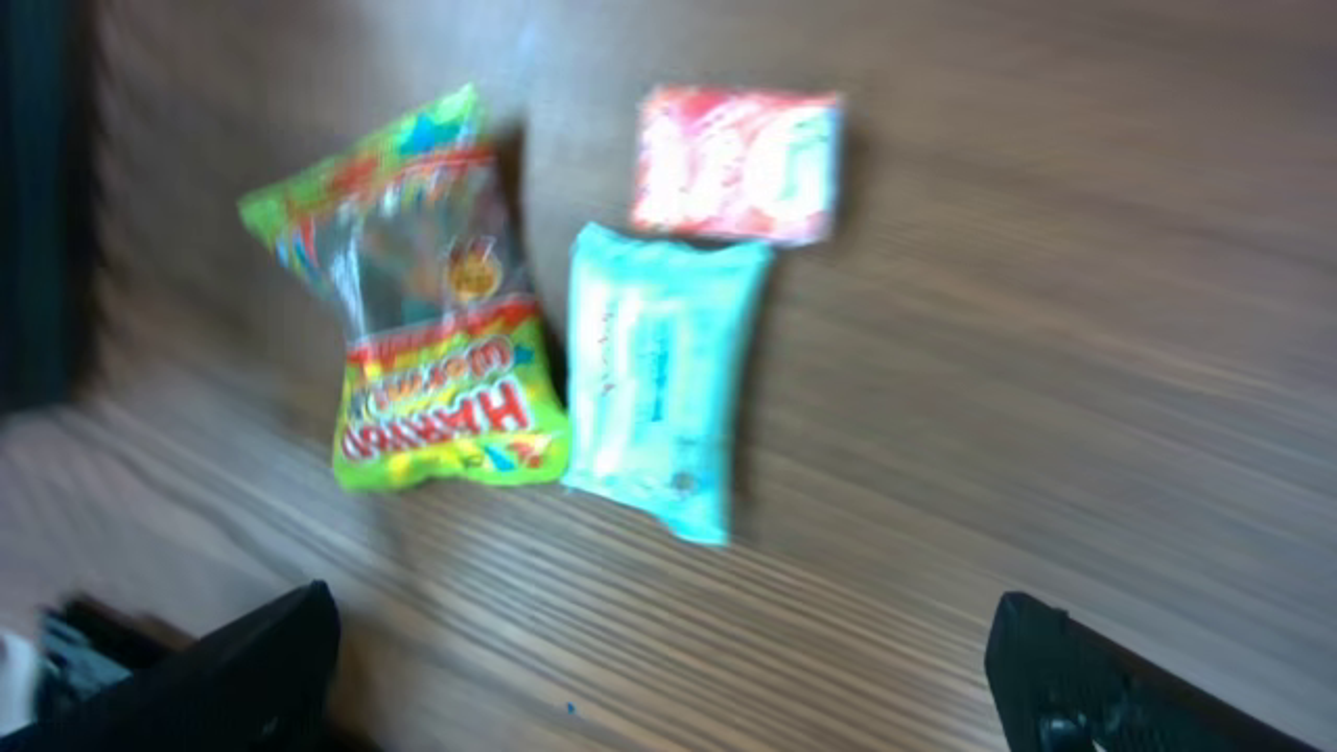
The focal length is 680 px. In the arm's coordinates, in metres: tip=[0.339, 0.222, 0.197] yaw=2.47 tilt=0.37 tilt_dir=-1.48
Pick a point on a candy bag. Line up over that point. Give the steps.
Candy bag: at (665, 295)
Where the gripper would land: (790, 378)
Error right in the image ≈ -0.050 m
Error up in the image ≈ 0.037 m
Image right, in the arm's axes = (cos(yaw), sin(yaw)) = (cos(2.47), sin(2.47)) = (-0.783, 0.622)
Image up, in the arm's axes = (-sin(yaw), cos(yaw)) = (-0.622, -0.783)
Move = error right × image right + error up × image up = -0.050 × (-0.783, 0.622) + 0.037 × (-0.622, -0.783) = (0.016, -0.060) m
New position = tip + move = (0.339, 0.222) + (0.016, -0.060) = (0.355, 0.162) m
Length of the move = √(0.016² + (-0.060)²) = 0.062 m
Lined up before moving (within 0.02 m)? 0.062 ≥ 0.02, so no
